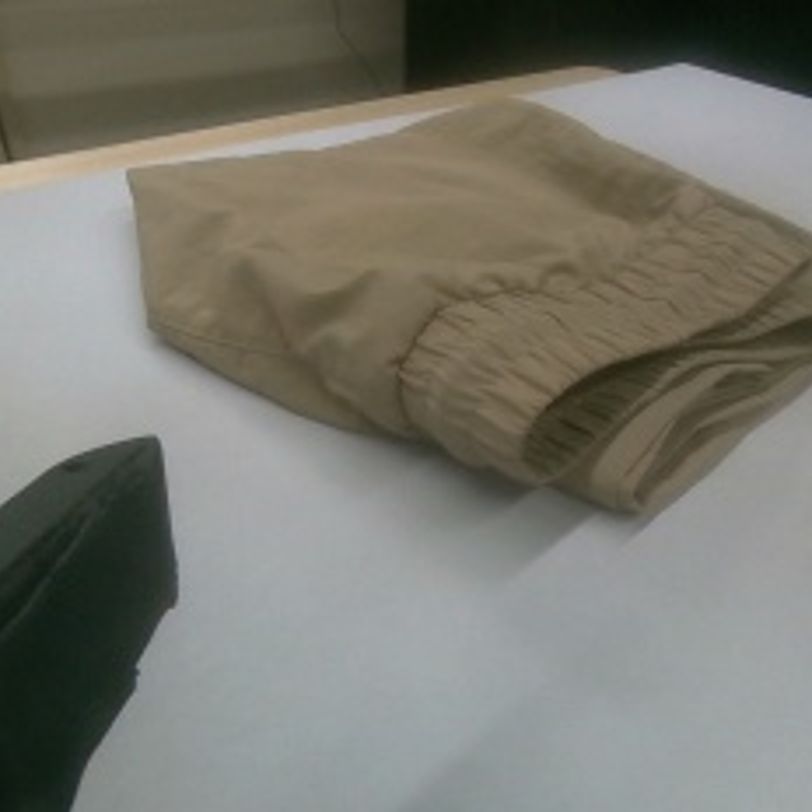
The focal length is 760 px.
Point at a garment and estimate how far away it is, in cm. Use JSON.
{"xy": [488, 288], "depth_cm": 23.6}
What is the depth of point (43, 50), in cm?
131.0
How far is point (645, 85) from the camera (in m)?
0.595
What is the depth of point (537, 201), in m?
0.348
